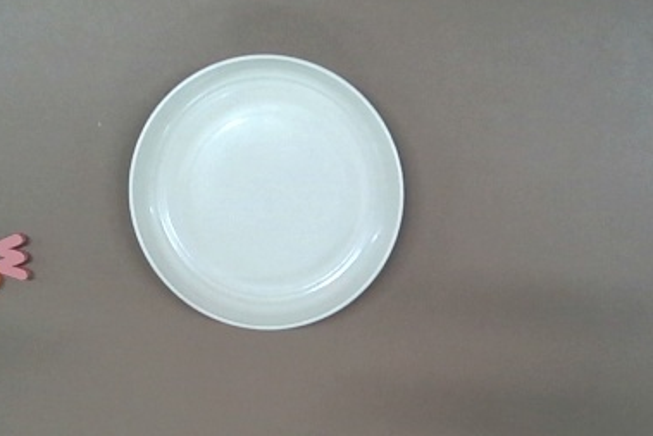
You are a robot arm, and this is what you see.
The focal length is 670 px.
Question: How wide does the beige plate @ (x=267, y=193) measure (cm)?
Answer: 19.8

